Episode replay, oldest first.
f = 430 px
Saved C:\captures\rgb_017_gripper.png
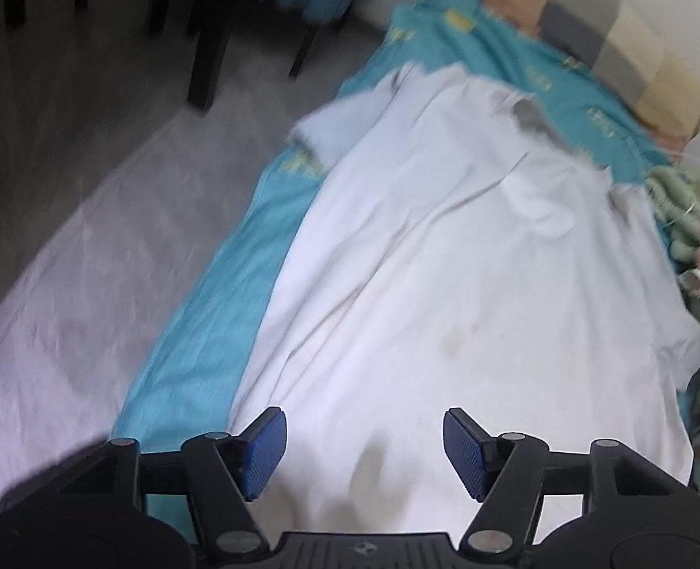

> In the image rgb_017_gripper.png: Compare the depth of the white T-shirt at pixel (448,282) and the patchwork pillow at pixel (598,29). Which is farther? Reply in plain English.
That would be the patchwork pillow.
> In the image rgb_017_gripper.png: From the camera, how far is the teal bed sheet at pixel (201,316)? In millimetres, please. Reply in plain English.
About 266 millimetres.
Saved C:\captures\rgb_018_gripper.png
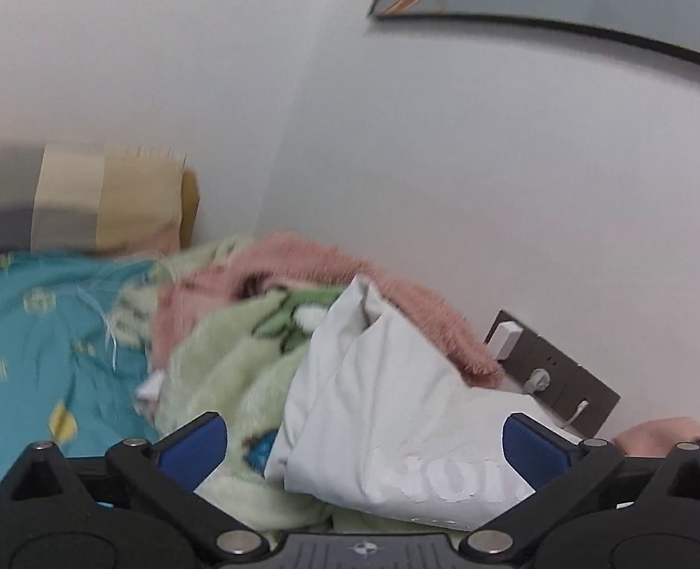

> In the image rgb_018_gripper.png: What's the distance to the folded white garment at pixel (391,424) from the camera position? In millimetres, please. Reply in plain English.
I'd say 320 millimetres.
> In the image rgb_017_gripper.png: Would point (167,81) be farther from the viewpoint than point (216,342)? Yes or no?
Yes.
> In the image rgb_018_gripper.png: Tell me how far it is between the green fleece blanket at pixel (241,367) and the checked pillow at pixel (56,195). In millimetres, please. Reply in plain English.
Just about 810 millimetres.
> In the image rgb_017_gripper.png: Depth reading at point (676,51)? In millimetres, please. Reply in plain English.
Around 781 millimetres.
